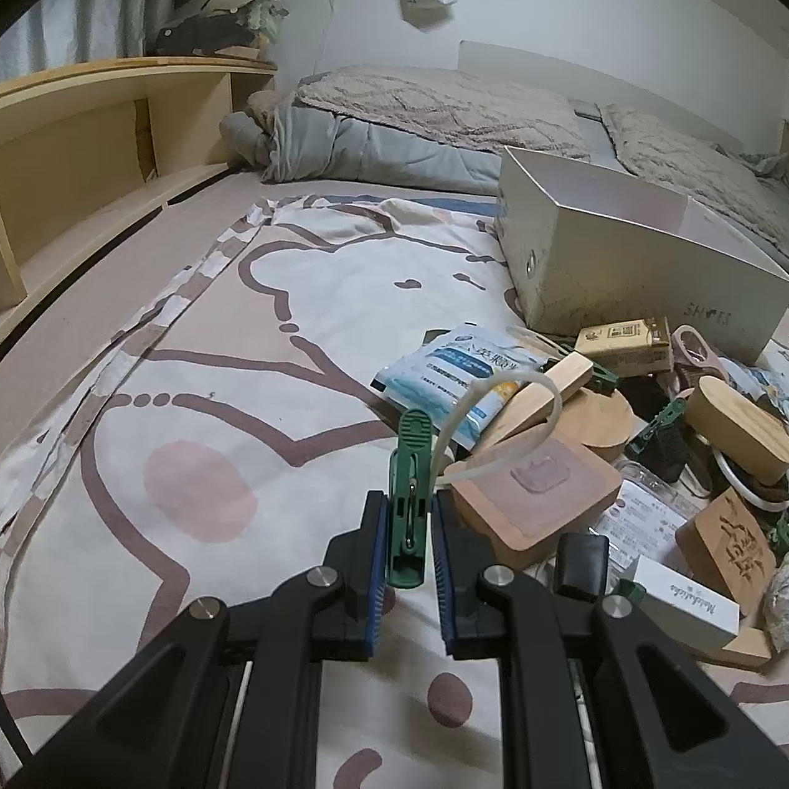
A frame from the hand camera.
[request] Can I get the width of the green clothespin?
[reply] 0.012 meters.
[request] Which one's further back, the box or the green clothespin?
[reply] The box.
